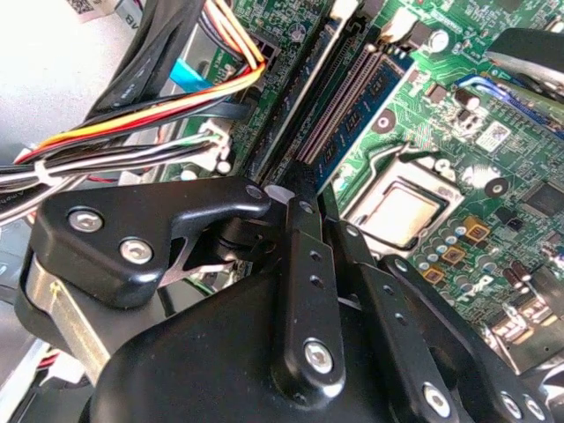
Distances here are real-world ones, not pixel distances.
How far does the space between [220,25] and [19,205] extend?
0.092 metres

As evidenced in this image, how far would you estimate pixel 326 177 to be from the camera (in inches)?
5.85

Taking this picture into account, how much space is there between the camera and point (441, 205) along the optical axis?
18.3 cm

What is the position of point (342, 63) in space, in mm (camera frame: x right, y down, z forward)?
(26, -61, 145)

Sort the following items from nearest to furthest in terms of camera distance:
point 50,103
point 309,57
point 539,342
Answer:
point 309,57 < point 50,103 < point 539,342

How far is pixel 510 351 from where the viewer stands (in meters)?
0.239

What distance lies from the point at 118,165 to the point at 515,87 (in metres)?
0.140

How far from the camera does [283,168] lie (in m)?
0.172

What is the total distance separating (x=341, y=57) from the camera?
142 mm

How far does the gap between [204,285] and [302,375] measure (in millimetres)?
159

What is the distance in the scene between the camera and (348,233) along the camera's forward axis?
4.95 inches

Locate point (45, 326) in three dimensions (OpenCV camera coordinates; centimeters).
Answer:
(-5.4, 2.7, 8.0)

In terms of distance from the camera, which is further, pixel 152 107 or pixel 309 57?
pixel 309 57

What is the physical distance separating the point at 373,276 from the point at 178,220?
56mm

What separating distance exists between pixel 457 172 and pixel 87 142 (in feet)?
0.544

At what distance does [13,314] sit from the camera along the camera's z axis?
13.6 centimetres

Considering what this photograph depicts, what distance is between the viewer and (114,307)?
2.81 inches

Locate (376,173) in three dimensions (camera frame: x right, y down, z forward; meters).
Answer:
(0.048, -0.018, 0.176)

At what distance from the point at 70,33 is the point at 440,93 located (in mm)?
168

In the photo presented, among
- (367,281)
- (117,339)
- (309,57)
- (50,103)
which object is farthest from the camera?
(50,103)

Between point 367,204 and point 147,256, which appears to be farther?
point 367,204

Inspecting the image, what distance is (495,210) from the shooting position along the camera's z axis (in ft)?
0.624

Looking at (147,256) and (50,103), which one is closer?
(147,256)
